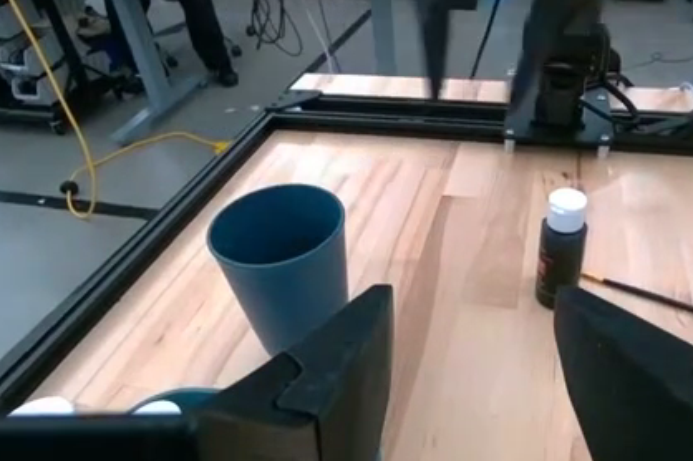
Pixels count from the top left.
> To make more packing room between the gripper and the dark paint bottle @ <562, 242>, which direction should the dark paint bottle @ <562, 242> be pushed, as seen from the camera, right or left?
right
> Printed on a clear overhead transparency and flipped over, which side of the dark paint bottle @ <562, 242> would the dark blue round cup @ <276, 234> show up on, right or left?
right
